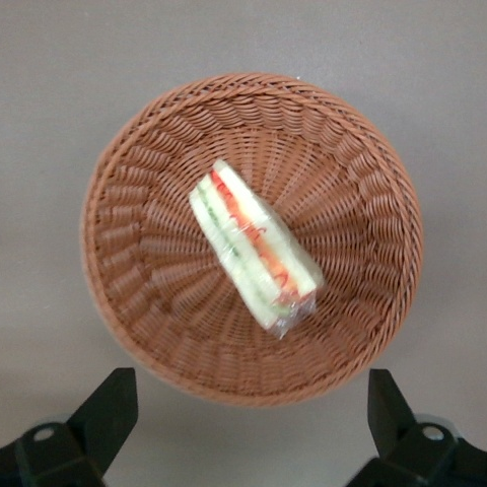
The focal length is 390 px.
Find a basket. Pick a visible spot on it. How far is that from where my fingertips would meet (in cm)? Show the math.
Where the fingertips would meet: pixel (255, 374), depth ≈ 16.3 cm
Basket: pixel (151, 305), depth ≈ 38.7 cm
Forward = object depth - fingertip depth = 38.7 - 16.3 = 22.4 cm
Right of the fingertips ≈ -11.9 cm
Down from the fingertips ≈ 0.4 cm
Straight-line distance = √(forward² + right² + down²) = √(22.4² + (-11.9)² + 0.4²) = 25.4 cm
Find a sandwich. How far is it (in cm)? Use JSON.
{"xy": [254, 247], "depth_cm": 29.1}
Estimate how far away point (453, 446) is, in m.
0.099
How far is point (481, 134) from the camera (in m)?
0.365
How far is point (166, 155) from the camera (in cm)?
35.4
